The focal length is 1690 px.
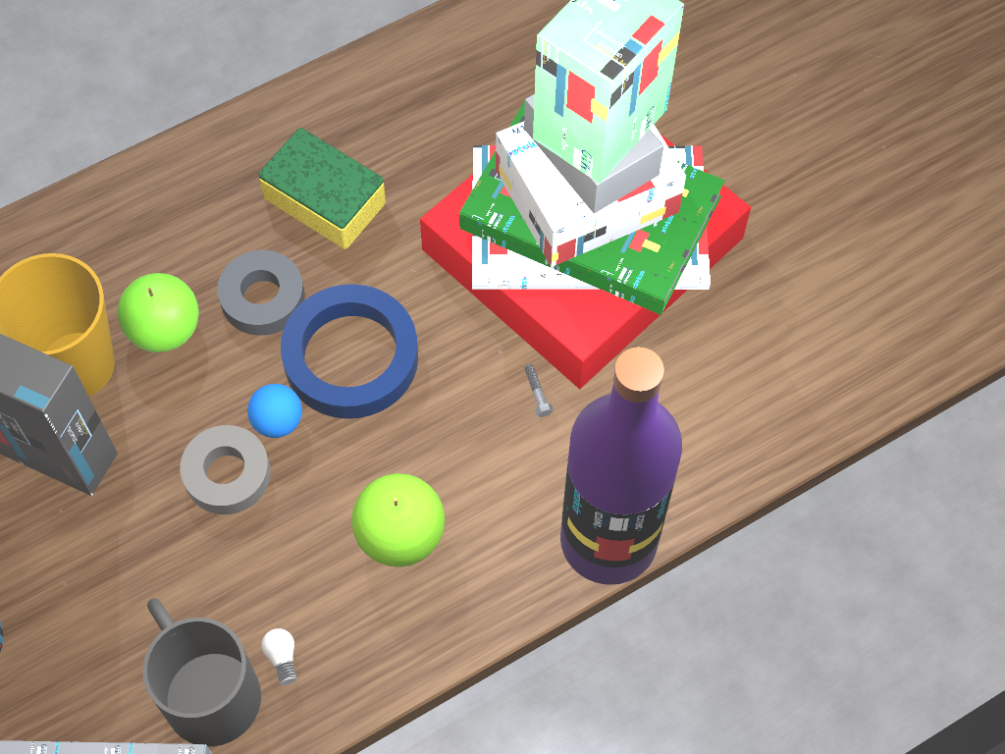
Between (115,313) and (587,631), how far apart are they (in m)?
0.832

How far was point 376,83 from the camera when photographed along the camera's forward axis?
1494 mm

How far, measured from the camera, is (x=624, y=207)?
1.287 meters

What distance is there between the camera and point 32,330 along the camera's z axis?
134.7 centimetres

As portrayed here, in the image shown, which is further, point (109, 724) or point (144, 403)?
point (144, 403)

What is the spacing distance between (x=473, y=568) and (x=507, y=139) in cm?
33.1

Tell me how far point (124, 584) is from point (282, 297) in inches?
10.36

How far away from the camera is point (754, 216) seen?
56.60 inches

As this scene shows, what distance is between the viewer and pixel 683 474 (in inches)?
52.57

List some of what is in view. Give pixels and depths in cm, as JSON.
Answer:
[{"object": "bulb", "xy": [280, 654], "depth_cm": 124.9}]

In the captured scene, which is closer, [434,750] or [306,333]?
[306,333]

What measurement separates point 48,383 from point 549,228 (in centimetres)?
38.2

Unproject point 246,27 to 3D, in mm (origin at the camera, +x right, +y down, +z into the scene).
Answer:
(-362, -494, 2397)

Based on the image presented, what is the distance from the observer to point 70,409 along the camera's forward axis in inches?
48.09

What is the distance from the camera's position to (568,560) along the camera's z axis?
1.297 m

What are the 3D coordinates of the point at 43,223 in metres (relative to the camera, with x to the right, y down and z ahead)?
(-0.388, -0.130, 1.431)

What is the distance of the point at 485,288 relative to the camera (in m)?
1.345

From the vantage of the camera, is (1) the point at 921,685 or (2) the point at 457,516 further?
(1) the point at 921,685
